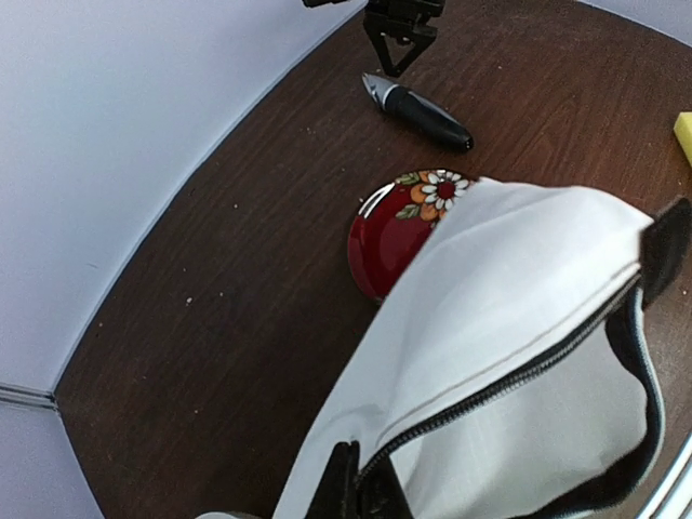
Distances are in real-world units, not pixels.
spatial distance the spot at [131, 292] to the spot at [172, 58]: 14.0in
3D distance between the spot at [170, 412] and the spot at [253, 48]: 21.8in
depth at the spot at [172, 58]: 16.7in
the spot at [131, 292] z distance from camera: 19.1in
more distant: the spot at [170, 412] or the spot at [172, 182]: the spot at [172, 182]
